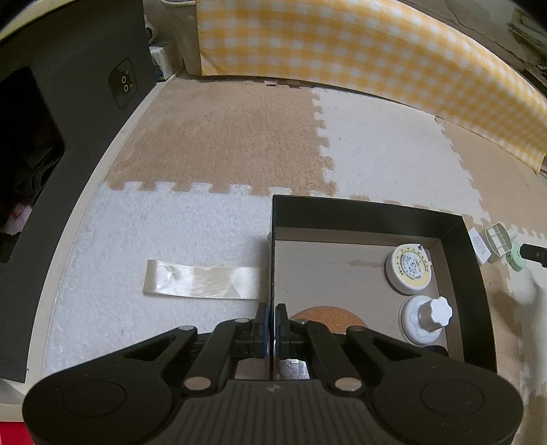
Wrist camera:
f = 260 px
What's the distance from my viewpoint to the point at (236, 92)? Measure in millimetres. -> 397 millimetres or so.
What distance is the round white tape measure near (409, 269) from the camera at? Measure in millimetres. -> 233 millimetres.
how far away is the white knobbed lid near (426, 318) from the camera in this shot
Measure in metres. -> Around 0.203 metres.
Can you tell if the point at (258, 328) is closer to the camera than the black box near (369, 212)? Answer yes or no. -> yes
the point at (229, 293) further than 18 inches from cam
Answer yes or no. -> no
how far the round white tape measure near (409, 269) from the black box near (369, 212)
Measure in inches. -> My estimate is 3.0 inches.
